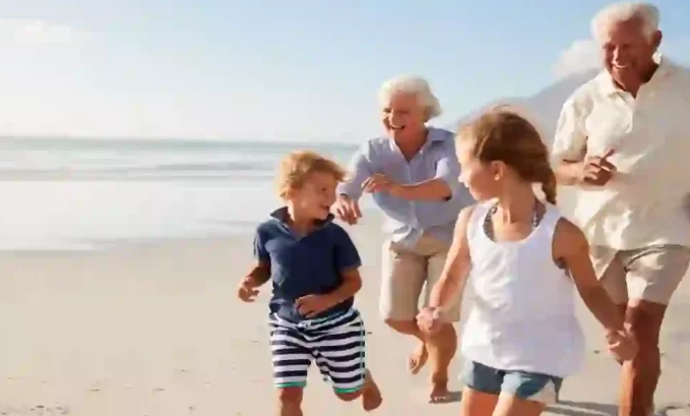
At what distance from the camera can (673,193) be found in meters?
3.50

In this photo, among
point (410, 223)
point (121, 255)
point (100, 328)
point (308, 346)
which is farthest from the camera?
point (121, 255)

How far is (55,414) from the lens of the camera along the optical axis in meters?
3.95

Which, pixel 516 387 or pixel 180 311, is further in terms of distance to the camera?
pixel 180 311

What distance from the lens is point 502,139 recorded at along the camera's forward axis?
9.00 feet

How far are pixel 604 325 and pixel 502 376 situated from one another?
32 centimetres

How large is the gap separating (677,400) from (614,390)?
304 mm

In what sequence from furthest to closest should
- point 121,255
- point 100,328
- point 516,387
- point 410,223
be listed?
point 121,255 > point 100,328 > point 410,223 > point 516,387

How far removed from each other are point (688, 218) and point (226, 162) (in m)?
16.1

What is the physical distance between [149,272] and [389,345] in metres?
2.43

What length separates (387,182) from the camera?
3669mm

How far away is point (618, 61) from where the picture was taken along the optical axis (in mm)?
3472

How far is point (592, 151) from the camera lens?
361cm

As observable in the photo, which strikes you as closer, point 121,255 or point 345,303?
point 345,303

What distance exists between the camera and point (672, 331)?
17.7ft

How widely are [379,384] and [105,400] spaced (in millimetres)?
1216

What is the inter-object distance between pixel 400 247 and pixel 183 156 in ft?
57.5

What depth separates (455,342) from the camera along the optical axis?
431cm

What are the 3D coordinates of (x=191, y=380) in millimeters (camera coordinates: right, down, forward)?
(-692, 779, 4441)

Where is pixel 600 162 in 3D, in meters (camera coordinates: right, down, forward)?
(0.87, -0.16, 3.38)

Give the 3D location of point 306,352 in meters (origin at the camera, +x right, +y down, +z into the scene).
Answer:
(-0.14, 0.50, 3.45)

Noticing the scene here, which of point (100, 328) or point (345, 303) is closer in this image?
point (345, 303)

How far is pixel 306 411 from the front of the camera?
408cm
